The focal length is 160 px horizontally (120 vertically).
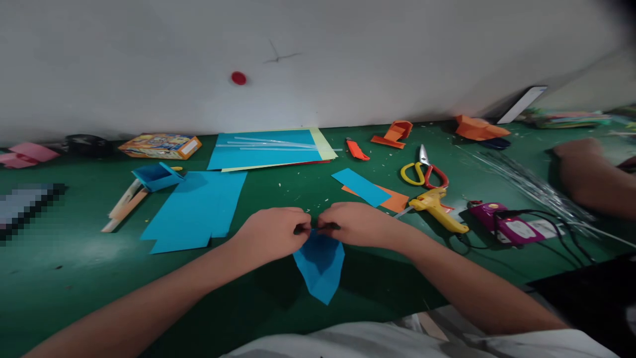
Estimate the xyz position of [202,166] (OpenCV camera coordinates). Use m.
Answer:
(-0.284, -0.050, 0.409)

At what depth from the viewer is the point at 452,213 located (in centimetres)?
34.1

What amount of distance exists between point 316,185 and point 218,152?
0.996 feet

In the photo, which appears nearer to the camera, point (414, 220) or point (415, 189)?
point (414, 220)

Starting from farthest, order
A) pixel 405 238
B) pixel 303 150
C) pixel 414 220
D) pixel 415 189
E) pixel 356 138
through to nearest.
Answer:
pixel 356 138 > pixel 303 150 > pixel 415 189 > pixel 414 220 > pixel 405 238

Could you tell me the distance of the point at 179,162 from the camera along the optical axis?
42.7 centimetres

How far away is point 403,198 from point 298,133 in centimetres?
40.8

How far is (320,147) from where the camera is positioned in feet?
1.584

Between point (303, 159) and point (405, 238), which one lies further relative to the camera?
point (303, 159)

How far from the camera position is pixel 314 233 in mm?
274

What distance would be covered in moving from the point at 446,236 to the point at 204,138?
702 millimetres

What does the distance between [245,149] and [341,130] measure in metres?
0.340

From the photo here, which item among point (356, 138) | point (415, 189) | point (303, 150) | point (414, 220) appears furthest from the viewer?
point (356, 138)

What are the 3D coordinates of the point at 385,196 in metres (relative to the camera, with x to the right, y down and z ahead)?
(0.170, 0.048, 0.369)

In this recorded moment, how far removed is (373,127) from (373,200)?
41.7 cm

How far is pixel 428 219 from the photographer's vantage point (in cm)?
33.0

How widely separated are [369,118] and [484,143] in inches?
15.77

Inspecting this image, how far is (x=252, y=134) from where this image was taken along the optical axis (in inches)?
20.06

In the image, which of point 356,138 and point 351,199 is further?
point 356,138

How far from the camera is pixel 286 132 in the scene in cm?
53.4

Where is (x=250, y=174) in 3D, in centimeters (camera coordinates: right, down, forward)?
(-15.4, -2.0, 39.7)

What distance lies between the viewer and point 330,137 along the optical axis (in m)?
0.527

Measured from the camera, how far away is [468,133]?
54.9 cm
